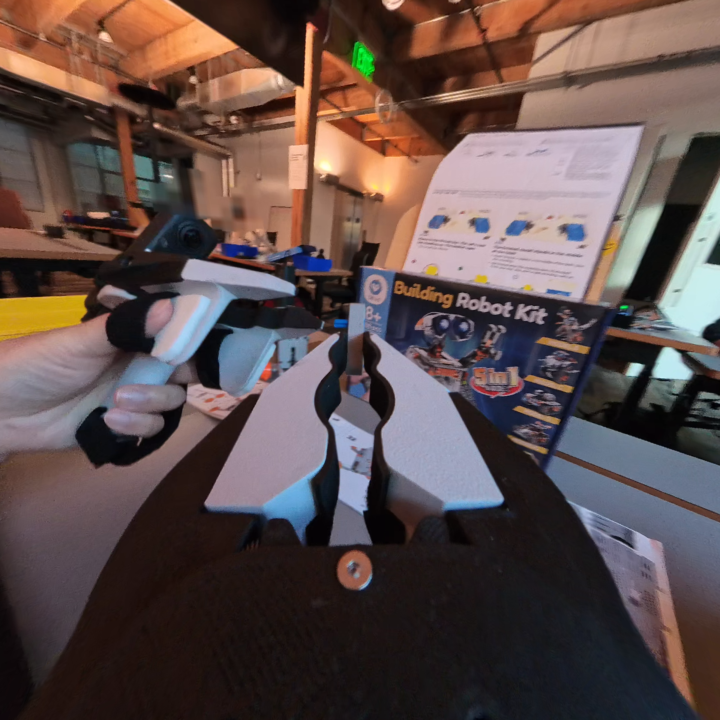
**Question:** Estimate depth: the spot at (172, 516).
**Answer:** Approximately 0.06 m.

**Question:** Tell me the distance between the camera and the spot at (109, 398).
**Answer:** Approximately 0.19 m.

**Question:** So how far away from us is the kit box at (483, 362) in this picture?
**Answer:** Approximately 0.39 m.

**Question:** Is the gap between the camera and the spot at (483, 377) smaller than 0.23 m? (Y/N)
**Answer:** N.

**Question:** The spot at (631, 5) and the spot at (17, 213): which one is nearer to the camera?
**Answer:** The spot at (17, 213).

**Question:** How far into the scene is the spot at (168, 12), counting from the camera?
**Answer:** Approximately 3.89 m.

